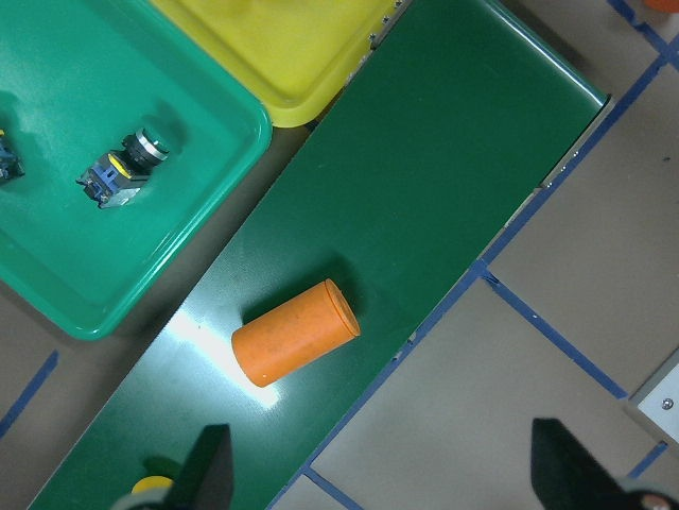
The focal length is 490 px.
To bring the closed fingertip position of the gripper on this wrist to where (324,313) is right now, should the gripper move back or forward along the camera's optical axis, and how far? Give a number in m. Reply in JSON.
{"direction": "forward", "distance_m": 0.179}

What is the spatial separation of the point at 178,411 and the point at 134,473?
62mm

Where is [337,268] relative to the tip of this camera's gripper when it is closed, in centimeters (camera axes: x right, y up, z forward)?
(-1.5, 4.8, 20.4)

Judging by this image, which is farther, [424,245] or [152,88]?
[152,88]

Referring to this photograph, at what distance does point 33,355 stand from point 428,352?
1.166 feet

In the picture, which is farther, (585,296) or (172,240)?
(585,296)

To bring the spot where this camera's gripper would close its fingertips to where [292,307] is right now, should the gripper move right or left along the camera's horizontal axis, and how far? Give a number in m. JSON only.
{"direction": "left", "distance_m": 0.047}

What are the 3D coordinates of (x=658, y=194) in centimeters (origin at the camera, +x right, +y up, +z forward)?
(27.5, 5.2, 42.7)

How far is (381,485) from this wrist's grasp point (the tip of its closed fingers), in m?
0.345

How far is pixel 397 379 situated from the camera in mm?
450

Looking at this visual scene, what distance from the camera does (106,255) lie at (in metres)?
0.427

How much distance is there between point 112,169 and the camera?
0.380 meters

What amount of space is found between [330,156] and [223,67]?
0.378ft

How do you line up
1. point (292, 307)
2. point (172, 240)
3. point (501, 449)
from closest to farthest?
point (292, 307) < point (172, 240) < point (501, 449)

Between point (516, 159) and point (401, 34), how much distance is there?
11.8cm

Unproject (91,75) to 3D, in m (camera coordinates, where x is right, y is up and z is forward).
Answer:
(-0.205, 0.147, 0.403)

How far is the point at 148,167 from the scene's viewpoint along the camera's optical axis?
1.284 ft

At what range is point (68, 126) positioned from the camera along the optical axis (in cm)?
41.0

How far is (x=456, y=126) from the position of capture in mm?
348

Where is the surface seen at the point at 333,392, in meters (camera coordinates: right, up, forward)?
(-0.006, -0.105, 0.377)

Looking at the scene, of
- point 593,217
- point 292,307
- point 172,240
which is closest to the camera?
point 292,307

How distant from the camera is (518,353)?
447mm

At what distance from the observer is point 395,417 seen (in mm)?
455

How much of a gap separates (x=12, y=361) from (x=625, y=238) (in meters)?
0.558

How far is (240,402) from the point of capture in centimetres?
37.9

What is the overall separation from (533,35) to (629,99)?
135mm

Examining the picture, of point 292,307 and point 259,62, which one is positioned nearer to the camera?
point 292,307
